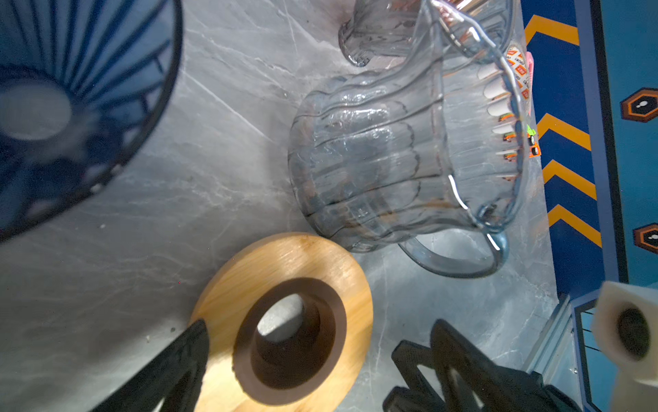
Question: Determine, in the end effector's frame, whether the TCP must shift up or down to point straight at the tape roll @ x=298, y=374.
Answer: Move down.

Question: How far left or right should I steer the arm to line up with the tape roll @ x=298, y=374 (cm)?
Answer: Roughly 1.1 centimeters to the left.

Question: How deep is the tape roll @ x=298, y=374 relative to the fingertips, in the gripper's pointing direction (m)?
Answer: About 0.011 meters along the axis.

